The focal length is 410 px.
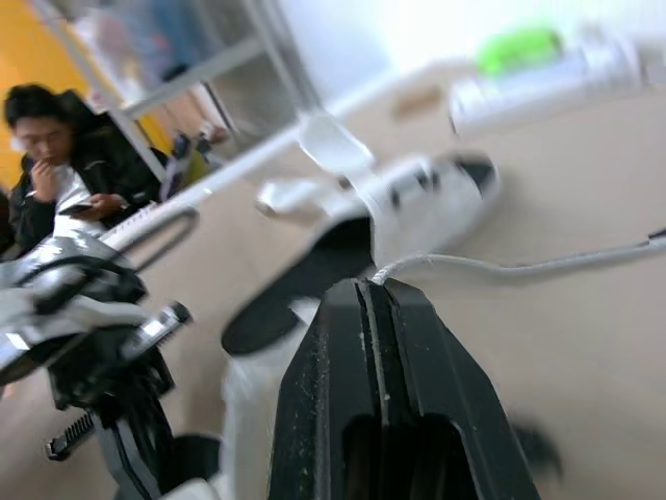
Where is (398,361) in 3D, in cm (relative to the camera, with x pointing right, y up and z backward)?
(1.0, -1.7, -6.3)

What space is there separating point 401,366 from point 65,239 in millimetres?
268

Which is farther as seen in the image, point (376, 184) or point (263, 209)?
point (263, 209)

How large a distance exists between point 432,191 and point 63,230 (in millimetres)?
246

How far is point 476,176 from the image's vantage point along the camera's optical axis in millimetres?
304

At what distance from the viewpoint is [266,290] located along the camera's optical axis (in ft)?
1.056

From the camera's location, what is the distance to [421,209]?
279 mm

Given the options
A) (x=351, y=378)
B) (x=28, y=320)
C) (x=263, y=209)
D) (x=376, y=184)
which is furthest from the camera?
(x=263, y=209)

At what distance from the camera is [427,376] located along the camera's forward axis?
6.1 centimetres

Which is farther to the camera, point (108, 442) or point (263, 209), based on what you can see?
point (263, 209)

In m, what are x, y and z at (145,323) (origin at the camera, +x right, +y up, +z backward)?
(-0.114, -0.042, -0.245)

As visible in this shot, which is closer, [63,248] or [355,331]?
[355,331]

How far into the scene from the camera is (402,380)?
2.39 inches

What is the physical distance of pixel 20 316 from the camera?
20.0cm

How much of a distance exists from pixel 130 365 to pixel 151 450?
48 millimetres

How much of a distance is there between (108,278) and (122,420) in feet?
0.280

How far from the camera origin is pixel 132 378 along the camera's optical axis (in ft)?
0.748

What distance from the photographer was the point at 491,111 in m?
0.471

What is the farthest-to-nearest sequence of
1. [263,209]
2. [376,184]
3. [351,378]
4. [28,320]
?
1. [263,209]
2. [376,184]
3. [28,320]
4. [351,378]

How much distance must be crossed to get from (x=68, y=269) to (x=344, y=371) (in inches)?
9.43

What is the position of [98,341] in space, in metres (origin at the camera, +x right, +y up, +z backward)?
(-0.132, -0.049, -0.227)

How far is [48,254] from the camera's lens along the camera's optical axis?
249 mm

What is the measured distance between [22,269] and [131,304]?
0.069 metres
